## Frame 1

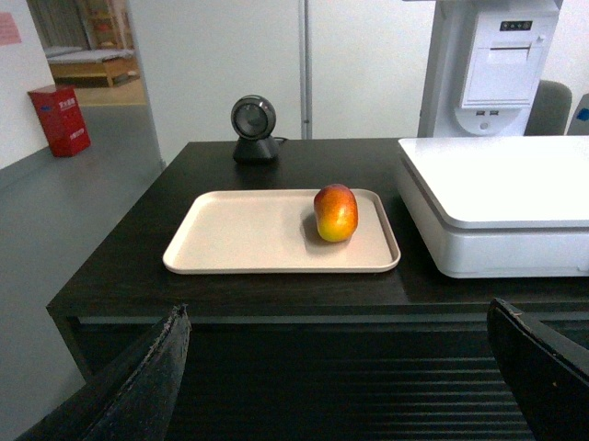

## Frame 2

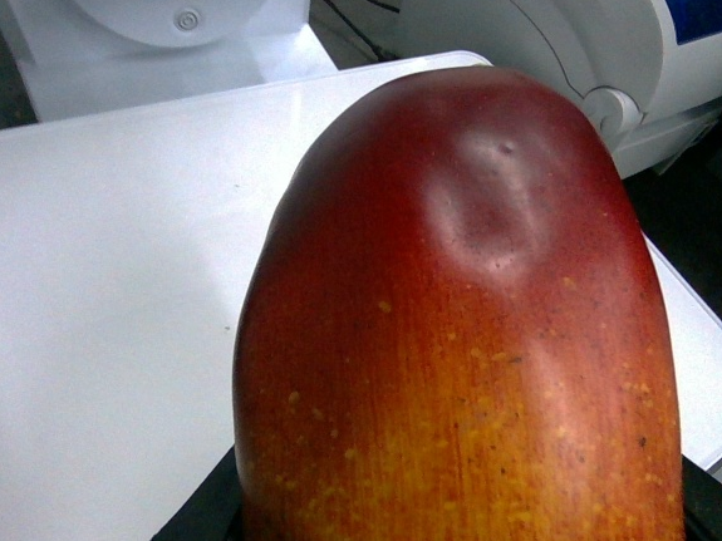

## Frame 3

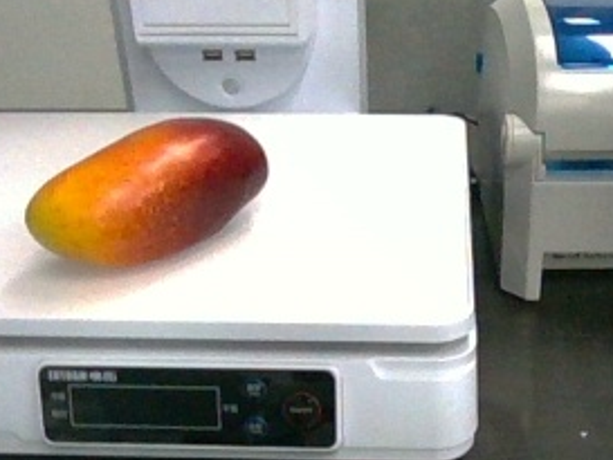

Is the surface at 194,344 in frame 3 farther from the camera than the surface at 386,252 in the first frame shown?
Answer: no
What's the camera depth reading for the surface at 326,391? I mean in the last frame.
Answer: 0.391 m
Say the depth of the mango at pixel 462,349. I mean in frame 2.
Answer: 0.059 m
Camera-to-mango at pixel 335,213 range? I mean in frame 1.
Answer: 0.483 m
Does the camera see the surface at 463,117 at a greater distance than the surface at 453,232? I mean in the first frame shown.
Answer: yes
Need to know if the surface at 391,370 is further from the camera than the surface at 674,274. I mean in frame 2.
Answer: no
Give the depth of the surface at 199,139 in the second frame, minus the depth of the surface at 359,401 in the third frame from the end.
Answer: -0.194 m
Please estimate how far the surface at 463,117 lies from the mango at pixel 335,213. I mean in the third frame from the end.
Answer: 0.343 m
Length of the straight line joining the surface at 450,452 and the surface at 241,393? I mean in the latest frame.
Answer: 0.097 m
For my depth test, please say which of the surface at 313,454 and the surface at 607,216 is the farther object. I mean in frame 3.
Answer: the surface at 607,216
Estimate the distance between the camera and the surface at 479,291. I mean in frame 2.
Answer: 0.061 m
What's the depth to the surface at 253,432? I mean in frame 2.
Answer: 0.057 m
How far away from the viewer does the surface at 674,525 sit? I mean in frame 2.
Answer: 0.054 m
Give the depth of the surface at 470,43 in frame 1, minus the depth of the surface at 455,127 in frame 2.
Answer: 0.508 m
